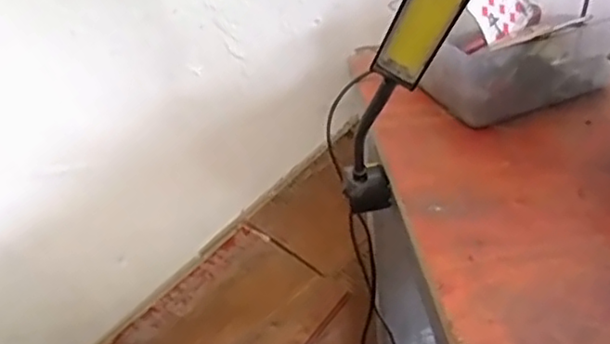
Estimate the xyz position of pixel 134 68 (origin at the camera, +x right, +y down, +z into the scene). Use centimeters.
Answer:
(-16.1, -9.8, 63.1)

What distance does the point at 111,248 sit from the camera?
0.732m

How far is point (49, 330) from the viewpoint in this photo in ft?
2.594

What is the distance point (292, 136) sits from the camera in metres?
0.675

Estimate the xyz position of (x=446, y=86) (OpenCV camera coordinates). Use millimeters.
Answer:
(108, -66, 494)

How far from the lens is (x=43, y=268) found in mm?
741

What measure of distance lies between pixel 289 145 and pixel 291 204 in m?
0.066

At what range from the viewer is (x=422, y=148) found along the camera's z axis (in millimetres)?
465

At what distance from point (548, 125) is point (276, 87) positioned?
274 millimetres

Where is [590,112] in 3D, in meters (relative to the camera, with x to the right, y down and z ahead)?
(0.215, -0.045, 0.479)

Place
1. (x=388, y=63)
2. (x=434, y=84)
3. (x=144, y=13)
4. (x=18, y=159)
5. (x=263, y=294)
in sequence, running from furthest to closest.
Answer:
(x=263, y=294) > (x=18, y=159) > (x=144, y=13) > (x=434, y=84) > (x=388, y=63)

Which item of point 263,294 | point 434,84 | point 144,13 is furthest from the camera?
point 263,294

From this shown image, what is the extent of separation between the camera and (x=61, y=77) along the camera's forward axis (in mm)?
627

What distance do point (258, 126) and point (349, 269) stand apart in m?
0.209

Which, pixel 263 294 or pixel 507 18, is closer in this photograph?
pixel 507 18

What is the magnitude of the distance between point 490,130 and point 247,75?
0.859 ft

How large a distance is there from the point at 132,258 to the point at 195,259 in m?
0.069

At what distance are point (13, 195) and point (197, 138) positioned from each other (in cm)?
20.2

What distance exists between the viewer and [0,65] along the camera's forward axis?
2.030 feet

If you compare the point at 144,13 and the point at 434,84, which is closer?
the point at 434,84

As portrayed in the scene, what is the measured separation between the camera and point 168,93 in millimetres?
647

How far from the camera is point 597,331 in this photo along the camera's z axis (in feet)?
1.034

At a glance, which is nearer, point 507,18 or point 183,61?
point 507,18
